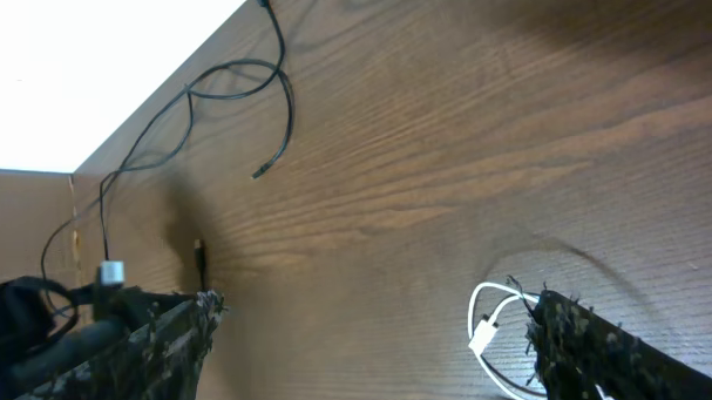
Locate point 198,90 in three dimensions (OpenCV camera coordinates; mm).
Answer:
(-234, -162, 564)

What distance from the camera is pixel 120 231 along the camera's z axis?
0.71 metres

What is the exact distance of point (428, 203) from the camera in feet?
1.12

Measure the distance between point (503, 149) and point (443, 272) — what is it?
11.5 cm

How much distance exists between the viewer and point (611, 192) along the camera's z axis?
25.9 cm

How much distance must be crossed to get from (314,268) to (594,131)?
292 mm

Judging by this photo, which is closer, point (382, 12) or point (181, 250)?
point (382, 12)

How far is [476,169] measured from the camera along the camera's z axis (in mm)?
316

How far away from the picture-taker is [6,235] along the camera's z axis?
762 millimetres

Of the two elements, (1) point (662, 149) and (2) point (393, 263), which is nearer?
(1) point (662, 149)

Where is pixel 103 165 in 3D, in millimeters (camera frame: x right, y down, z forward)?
(-508, -68, 764)

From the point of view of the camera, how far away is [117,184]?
0.72 meters

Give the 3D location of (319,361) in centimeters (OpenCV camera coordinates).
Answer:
(-3.9, 17.6, 41.5)

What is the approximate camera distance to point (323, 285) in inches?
16.31

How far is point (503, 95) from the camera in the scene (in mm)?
303

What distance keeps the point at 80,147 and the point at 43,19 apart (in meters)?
0.38

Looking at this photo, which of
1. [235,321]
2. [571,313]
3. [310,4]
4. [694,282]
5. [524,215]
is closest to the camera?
[571,313]

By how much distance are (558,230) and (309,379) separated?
0.30 metres

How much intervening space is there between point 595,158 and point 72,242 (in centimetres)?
99.6

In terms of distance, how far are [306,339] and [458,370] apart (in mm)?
176

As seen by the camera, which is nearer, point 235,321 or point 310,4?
point 310,4

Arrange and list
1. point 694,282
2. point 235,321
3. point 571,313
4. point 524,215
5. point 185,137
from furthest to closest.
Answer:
point 185,137 → point 235,321 → point 524,215 → point 694,282 → point 571,313

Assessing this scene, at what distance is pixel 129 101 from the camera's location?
2.183 ft
